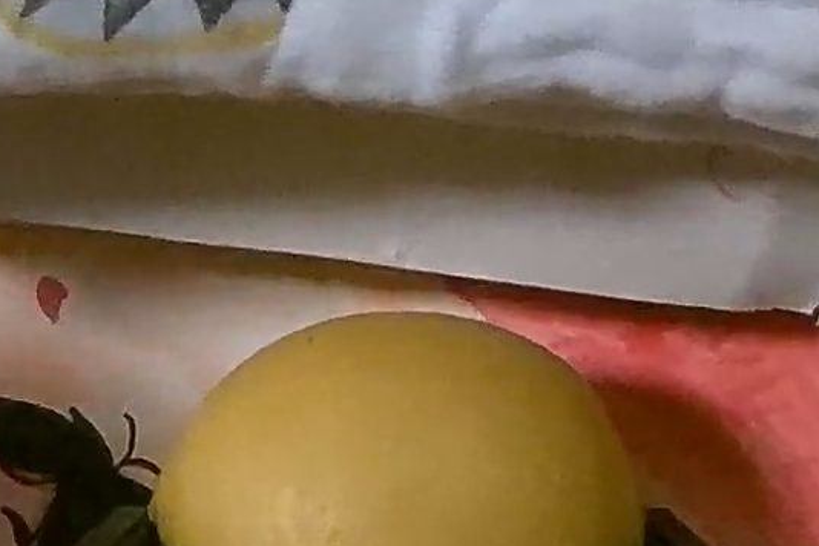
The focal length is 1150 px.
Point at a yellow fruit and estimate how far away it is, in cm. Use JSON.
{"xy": [399, 514], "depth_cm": 11.9}
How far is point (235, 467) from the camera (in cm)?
12.6
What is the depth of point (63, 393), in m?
0.198
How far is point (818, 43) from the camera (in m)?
0.117
